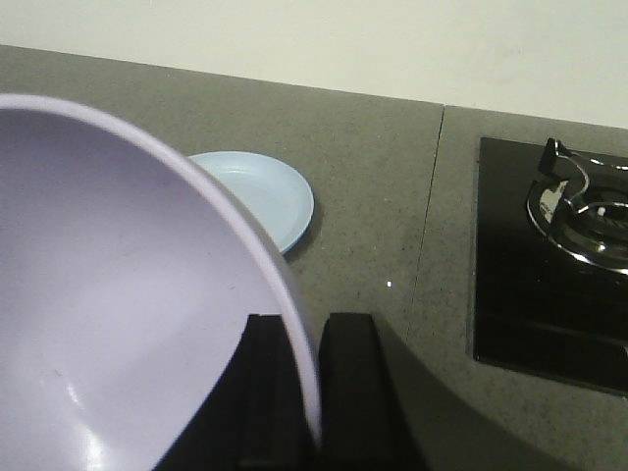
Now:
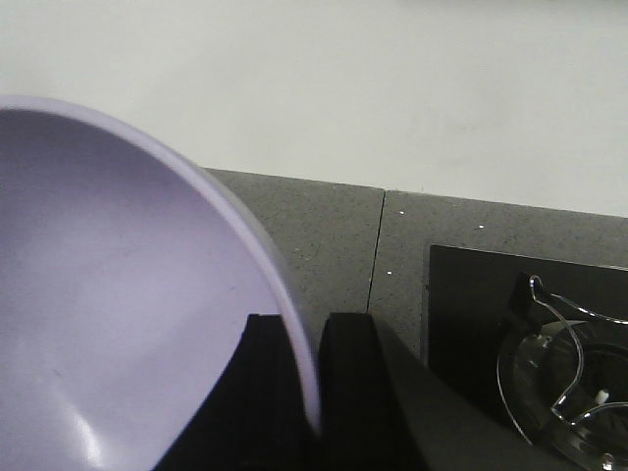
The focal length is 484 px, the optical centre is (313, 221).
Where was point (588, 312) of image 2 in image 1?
[598, 162]
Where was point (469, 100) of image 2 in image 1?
[517, 31]
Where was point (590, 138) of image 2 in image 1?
[607, 63]
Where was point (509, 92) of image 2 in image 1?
[548, 25]
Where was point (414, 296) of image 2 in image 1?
[469, 165]
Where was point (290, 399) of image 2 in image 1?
on the gripper
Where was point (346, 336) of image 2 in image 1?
on the gripper
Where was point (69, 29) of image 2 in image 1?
out of view
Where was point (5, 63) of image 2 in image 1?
out of view
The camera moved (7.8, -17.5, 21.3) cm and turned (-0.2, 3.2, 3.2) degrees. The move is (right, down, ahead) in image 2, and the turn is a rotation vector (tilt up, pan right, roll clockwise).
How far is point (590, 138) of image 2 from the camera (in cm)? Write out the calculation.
Same point in image 1: (607, 63)
Lens distortion: small
With the camera's turn undone = (607, 63) rotated by (0.2, -3.2, -3.2) degrees = (563, 51)
Disparity in y = 51 - 138 = -87 px
Pixels from centre = 51 - 221 = -170 px
Depth = (focal length * move down - pixels from centre * move ahead) / disparity = (484 * (-17.5) - (-170) * 21.3) / (-87) = (-8470 - (-3621)) / (-87) = -4849 / (-87) = 55.7 cm
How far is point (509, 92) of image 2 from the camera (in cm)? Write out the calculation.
Same point in image 1: (548, 25)
Lens distortion: small
With the camera's turn undone = (548, 25) rotated by (0.2, -3.2, -3.2) degrees = (505, 16)
Disparity in y = 16 - 92 = -76 px
Pixels from centre = 16 - 221 = -205 px
Depth = (focal length * move down - pixels from centre * move ahead) / disparity = (484 * (-17.5) - (-205) * 21.3) / (-76) = (-8470 - (-4366.5)) / (-76) = -4103.5 / (-76) = 54.0 cm
